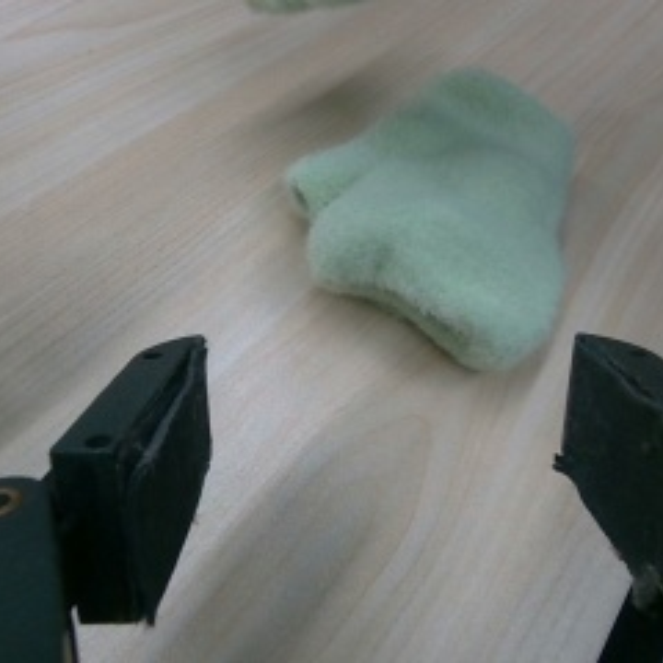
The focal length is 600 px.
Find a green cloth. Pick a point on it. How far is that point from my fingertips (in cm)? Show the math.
Where the fingertips would meet: at (393, 371), depth: about 11.4 cm
Green cloth: at (435, 200), depth: about 17.1 cm
Forward = object depth - fingertip depth = 17.1 - 11.4 = 5.7 cm
Right of the fingertips: about 1.7 cm
Down from the fingertips: about -4.5 cm
Distance = sqrt(forward^2 + right^2 + down^2) = sqrt(5.7^2 + 1.7^2 + (-4.5)^2) = 7.5 cm
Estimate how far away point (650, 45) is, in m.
0.279
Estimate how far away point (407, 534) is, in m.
0.140
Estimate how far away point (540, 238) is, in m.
0.177
